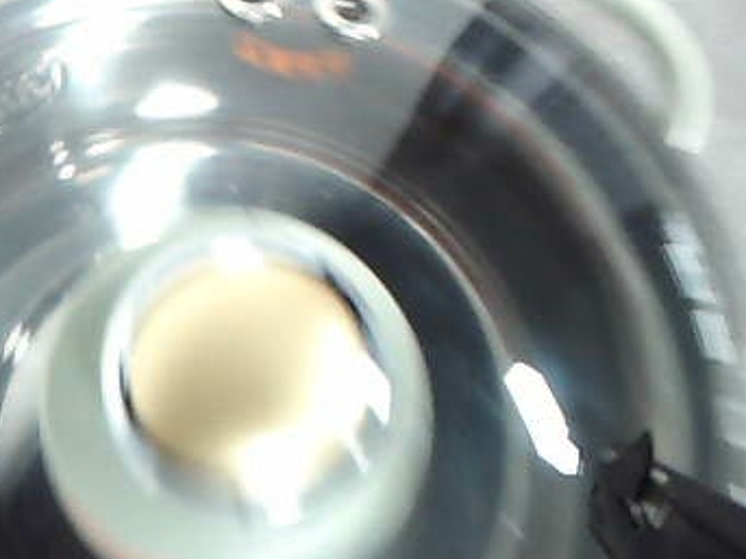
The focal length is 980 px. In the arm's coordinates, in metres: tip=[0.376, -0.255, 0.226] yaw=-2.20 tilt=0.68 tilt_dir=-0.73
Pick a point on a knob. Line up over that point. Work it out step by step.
Knob: pixel (253, 381)
Going straight down, the gripper lands at: (261, 508)
Error right in the picture ≈ -0.003 m
Error up in the picture ≈ 0.019 m
Picture right, in the arm's axes = (cos(yaw), sin(yaw)) = (cos(-2.20), sin(-2.20)) = (-0.589, -0.808)
Picture up, in the arm's axes = (-sin(yaw), cos(yaw)) = (0.808, -0.589)
Move = error right × picture right + error up × picture up = -0.003 × (-0.589, -0.808) + 0.019 × (0.808, -0.589) = (0.017, -0.009) m
Goal = tip + move = (0.376, -0.255) + (0.017, -0.009) = (0.393, -0.264) m
Length of the move = √(0.017² + (-0.009)²) = 0.019 m
Lined up already (within 0.02 m)? 0.019 < 0.02, so yes
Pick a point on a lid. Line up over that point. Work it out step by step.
Lid: pixel (1, 151)
Going straight down, the gripper lands at: (261, 508)
Error right in the picture ≈ -0.065 m
Error up in the picture ≈ 0.099 m
Picture right, in the arm's axes = (cos(yaw), sin(yaw)) = (cos(-2.20), sin(-2.20)) = (-0.589, -0.808)
Picture up, in the arm's axes = (-sin(yaw), cos(yaw)) = (0.808, -0.589)
Move = error right × picture right + error up × picture up = -0.065 × (-0.589, -0.808) + 0.099 × (0.808, -0.589) = (0.118, -0.006) m
Goal = tip + move = (0.376, -0.255) + (0.118, -0.006) = (0.494, -0.261) m
Length of the move = √(0.118² + (-0.006)²) = 0.118 m
Lined up already (within 0.02 m)? 0.118 ≥ 0.02, so no
